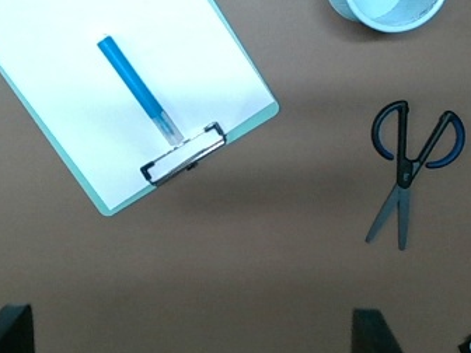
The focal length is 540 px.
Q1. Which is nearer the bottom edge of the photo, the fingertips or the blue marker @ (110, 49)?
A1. the fingertips

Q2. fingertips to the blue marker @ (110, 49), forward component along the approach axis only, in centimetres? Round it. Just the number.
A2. 39

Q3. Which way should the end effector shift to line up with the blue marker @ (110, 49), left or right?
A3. left

